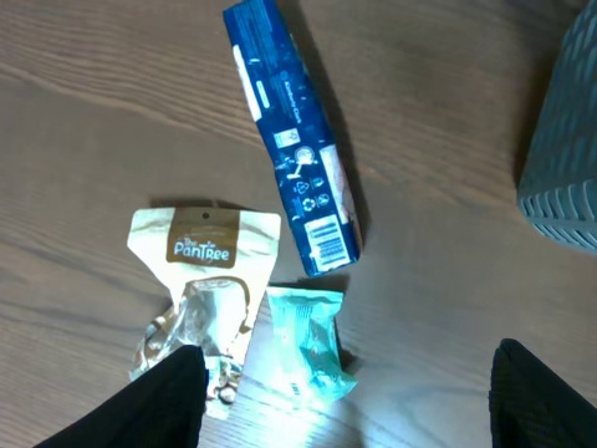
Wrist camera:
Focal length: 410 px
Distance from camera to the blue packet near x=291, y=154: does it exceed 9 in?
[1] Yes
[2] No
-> [1] Yes
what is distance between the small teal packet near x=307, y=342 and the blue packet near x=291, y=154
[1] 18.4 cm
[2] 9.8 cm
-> [1] 18.4 cm
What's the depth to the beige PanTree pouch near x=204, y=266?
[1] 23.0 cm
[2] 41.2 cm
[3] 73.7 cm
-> [2] 41.2 cm
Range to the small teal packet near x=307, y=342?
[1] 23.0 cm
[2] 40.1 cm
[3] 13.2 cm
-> [2] 40.1 cm
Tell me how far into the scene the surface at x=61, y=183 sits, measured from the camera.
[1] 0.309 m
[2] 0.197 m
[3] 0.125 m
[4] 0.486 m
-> [4] 0.486 m
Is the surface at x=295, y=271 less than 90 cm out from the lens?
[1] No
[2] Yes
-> [2] Yes
